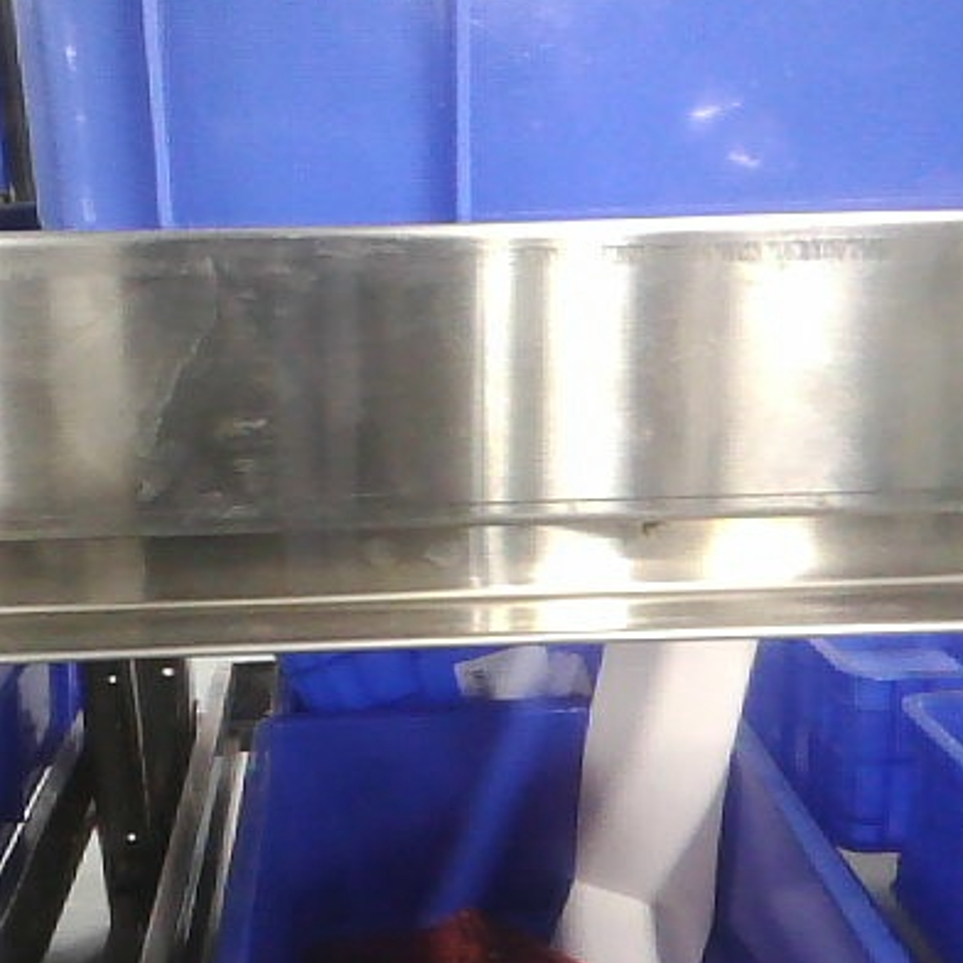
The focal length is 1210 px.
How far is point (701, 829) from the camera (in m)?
0.85
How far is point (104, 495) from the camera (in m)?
0.28
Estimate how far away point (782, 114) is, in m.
0.28
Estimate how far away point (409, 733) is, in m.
0.90
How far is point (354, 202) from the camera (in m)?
0.28
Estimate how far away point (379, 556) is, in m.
0.32
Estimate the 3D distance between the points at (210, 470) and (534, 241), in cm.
8.9
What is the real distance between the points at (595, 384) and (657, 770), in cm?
64.0
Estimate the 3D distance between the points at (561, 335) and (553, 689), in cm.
69.4
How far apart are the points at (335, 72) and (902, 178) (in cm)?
13.4
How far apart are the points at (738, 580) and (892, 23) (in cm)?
13.8
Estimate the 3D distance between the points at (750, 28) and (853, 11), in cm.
2.4
